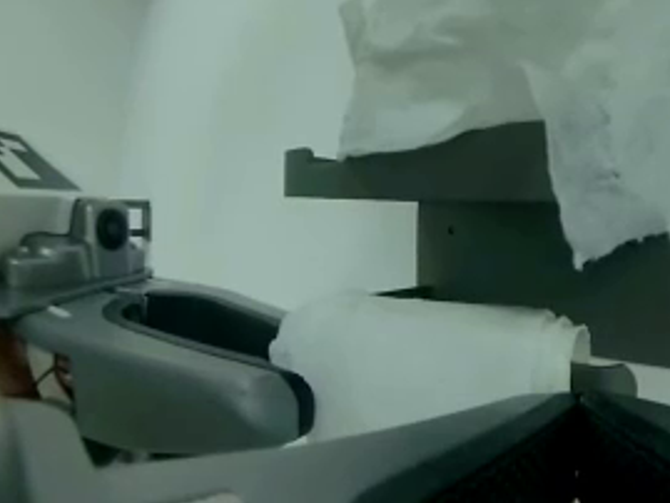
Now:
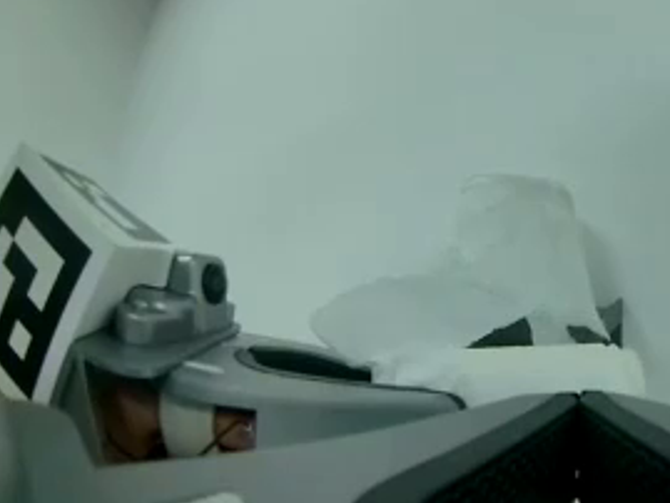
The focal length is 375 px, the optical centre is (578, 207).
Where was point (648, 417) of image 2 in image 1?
on the gripper
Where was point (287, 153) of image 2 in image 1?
[242, 41]
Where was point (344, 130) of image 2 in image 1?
out of view
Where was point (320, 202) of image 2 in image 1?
[265, 86]
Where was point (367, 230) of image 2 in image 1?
[307, 106]
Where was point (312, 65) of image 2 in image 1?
out of view
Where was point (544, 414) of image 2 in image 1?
on the gripper
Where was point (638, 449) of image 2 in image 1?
on the gripper
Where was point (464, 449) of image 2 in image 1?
on the gripper
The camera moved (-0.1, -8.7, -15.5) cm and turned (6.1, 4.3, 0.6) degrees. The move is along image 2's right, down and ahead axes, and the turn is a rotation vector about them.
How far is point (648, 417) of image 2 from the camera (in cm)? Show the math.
Match in image 1: it moves with the camera, so can't triangulate
Depth by eye ≈ 8.8 cm
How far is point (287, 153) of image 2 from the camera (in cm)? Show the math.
Match in image 1: (242, 41)
Lens distortion: too large to triangulate
Depth by eye ≈ 51.5 cm
